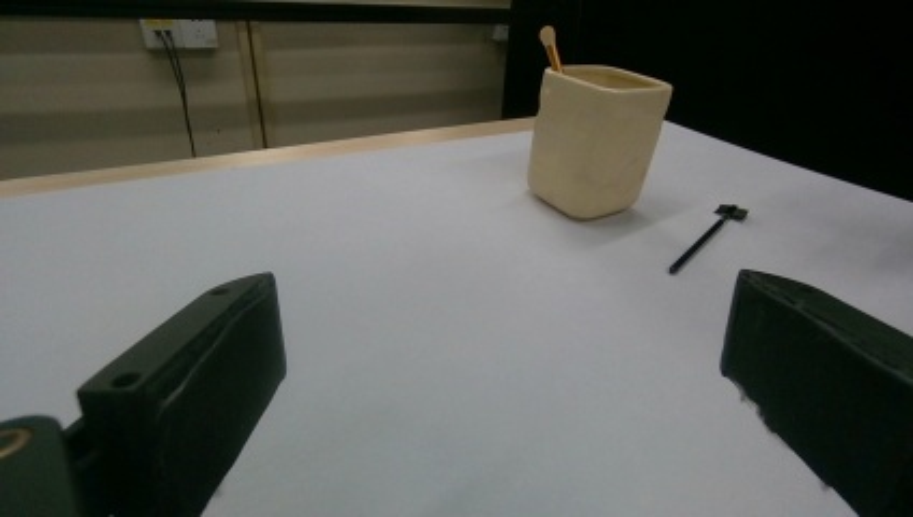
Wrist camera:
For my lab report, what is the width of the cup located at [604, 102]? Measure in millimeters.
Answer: Maybe 97 mm.
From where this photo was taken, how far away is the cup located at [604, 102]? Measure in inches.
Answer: Estimated at 13.4 in.
